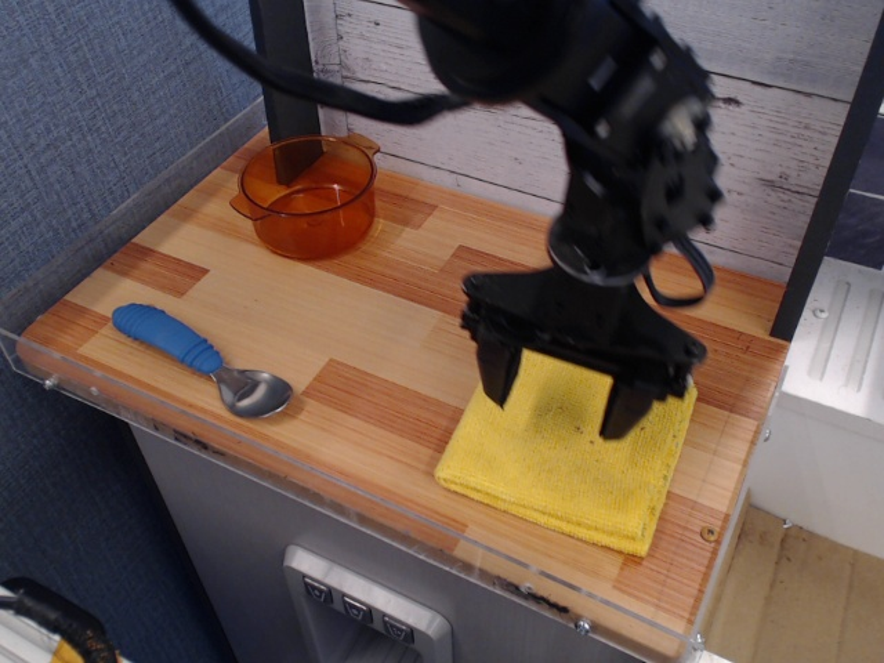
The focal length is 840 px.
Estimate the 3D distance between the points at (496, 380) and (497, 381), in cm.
0.1
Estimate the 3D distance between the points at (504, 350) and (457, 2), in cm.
20.7
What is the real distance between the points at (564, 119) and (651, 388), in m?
0.153
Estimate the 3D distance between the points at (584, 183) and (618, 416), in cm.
12.2
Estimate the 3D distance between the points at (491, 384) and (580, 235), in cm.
10.6
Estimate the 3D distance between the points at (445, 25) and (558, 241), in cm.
14.8
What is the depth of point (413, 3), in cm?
16.6
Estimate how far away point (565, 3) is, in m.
0.182
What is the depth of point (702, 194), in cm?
28.4
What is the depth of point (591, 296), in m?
0.321
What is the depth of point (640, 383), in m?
0.346
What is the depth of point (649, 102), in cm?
23.3
